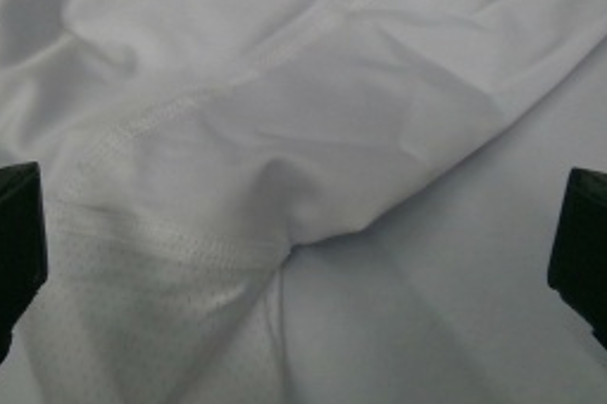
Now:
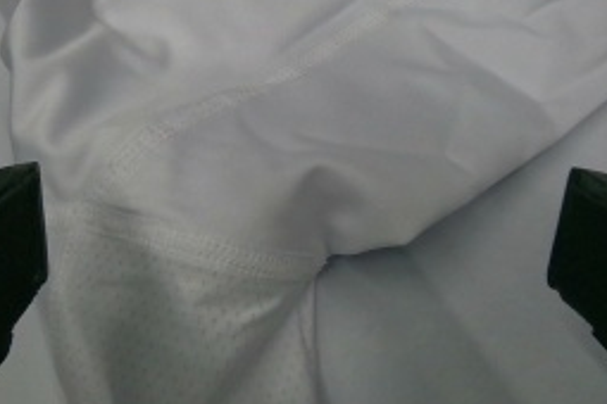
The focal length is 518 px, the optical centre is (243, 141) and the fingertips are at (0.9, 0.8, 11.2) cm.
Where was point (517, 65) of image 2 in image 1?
[466, 59]
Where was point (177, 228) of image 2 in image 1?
[143, 223]
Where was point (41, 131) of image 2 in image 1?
[11, 138]
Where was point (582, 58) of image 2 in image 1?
[527, 51]
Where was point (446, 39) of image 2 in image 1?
[399, 37]
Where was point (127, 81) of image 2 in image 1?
[94, 87]
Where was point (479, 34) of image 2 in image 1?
[431, 32]
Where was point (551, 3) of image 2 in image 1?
[497, 1]
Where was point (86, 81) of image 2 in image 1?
[55, 89]
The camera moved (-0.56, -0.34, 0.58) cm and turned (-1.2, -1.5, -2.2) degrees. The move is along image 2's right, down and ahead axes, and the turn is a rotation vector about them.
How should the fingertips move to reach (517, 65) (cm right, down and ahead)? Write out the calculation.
Match in image 1: (466, 59)
Lens distortion: small
Corrected for the turn = (466, 59) rotated by (1.2, 1.5, 2.2) degrees = (486, 56)
Shift in x = 486 − 517 = -31 px
Pixels from centre = 486 − 243 = 243 px
Depth = (focal length × move right − pixels from centre × move ahead) ÷ shift = (518 × (-0.56) − 243 × 0.58) ÷ (-31) = (-290.08 − 140.94) ÷ (-31) = -431.02 ÷ (-31) = 13.9 cm
Right of the camera = (x − centre x) × depth ÷ focal length = (517 − 243) × 13.9 ÷ 518 = 7.4 cm
Down from the camera = (y − centre y) × depth ÷ focal length = (65 − 141) × 13.9 ÷ 518 = -2.0 cm
Offset = (right, down, depth) − fingertips = (7.4, -2.0, 13.9) − (0.9, 0.8, 11.2) = (6.5, -2.8, 2.7) cm
Between the fingers? no
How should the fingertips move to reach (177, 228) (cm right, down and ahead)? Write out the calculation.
Match in image 1: (143, 223)
Lens distortion: small
Corrected for the turn = (143, 223) rotated by (1.2, 1.5, 2.2) degrees = (154, 208)
Shift in x = 154 − 177 = -23 px
Pixels from centre = 154 − 243 = -89 px
Depth = (focal length × move right − pixels from centre × move ahead) ÷ shift = (518 × (-0.56) − (-89) × 0.58) ÷ (-23) = (-290.08 − (-51.62)) ÷ (-23) = -238.46 ÷ (-23) = 10.4 cm
Right of the camera = (x − centre x) × depth ÷ focal length = (177 − 243) × 10.4 ÷ 518 = -1.3 cm
Down from the camera = (y − centre y) × depth ÷ focal length = (228 − 141) × 10.4 ÷ 518 = 1.7 cm
Offset = (right, down, depth) − fingertips = (-1.3, 1.7, 10.4) − (0.9, 0.8, 11.2) = (-2.2, 0.9, -0.8) cm
Between the fingers? maybe
